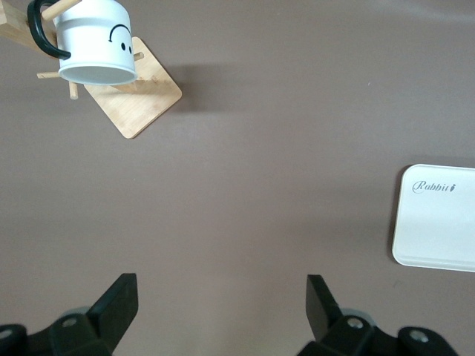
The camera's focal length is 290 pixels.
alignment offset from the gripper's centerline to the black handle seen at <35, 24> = Left by 21 centimeters, up by 22 centimeters.
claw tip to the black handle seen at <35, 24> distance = 34 centimeters.
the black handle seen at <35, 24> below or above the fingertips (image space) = Above.
